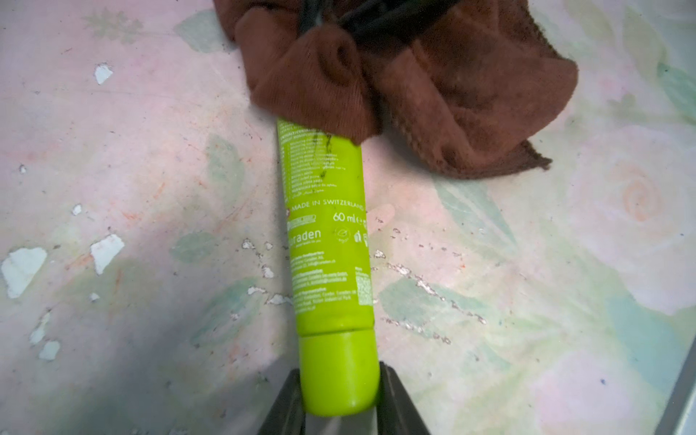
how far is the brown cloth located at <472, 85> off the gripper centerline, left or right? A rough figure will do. right: 7 centimeters
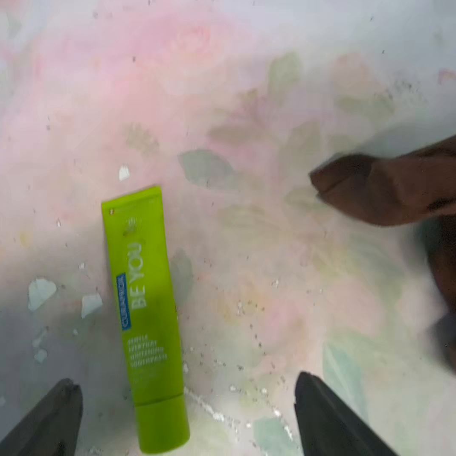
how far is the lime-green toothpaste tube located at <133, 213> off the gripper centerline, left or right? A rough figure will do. left: 4 centimeters
